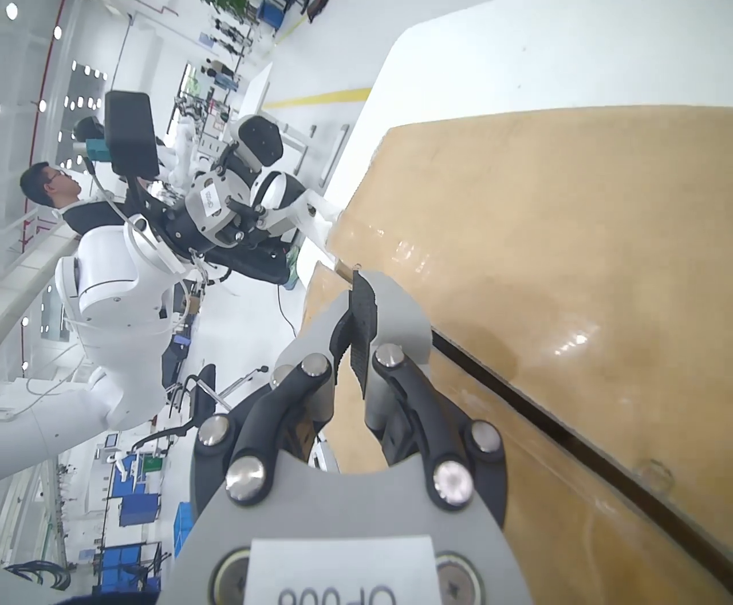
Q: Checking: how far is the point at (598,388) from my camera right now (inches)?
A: 3.2
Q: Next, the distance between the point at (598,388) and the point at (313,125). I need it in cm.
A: 293.4
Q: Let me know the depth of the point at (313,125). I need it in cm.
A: 251.3
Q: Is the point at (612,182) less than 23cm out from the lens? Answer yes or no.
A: Yes
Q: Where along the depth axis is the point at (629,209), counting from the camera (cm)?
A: 8.7
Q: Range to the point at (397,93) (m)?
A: 0.522
